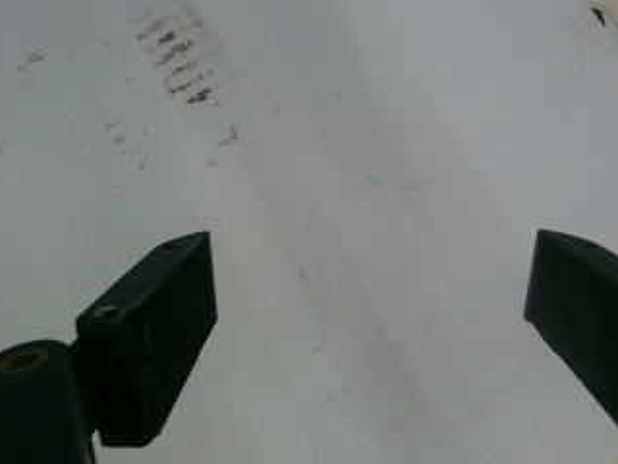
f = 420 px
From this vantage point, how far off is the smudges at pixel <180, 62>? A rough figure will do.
27 centimetres from the camera.

